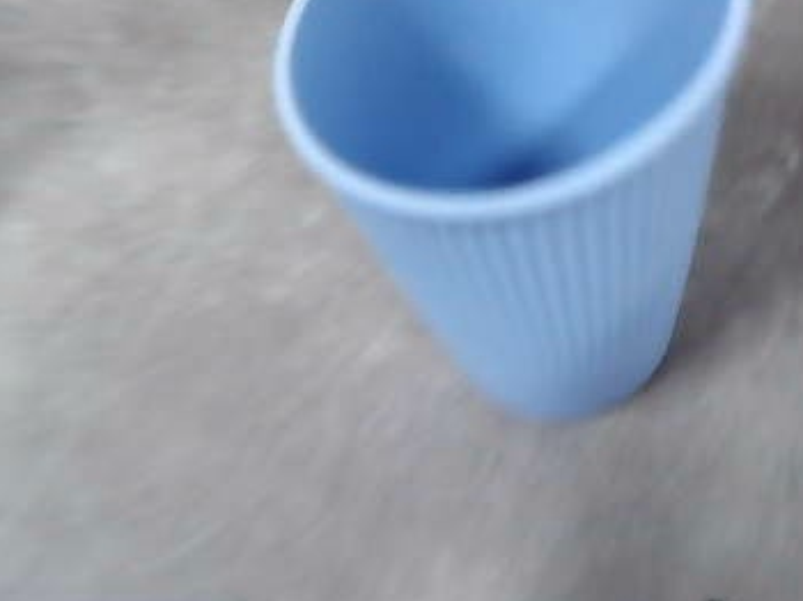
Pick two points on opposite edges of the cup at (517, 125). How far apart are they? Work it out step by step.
Actual size ~ 8.0 cm
Edges: (274, 67), (709, 172)
Size in pixels = sqrt((709 - 274)**2 + (172 - 67)**2) = 447 px
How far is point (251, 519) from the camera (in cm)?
27.5
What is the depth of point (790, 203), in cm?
26.8
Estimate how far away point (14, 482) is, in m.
0.303
